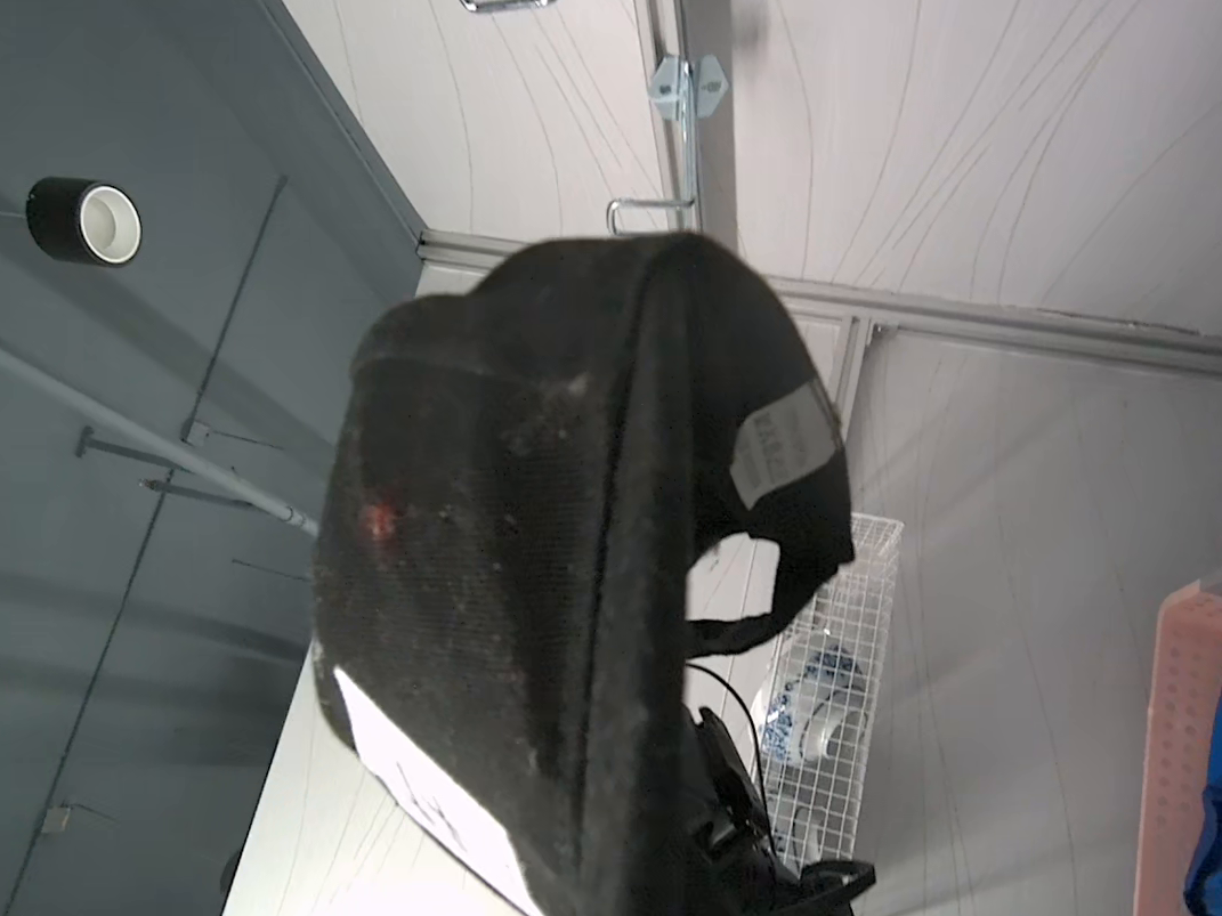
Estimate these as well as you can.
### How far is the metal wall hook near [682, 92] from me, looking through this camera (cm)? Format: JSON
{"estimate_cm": 59.0}

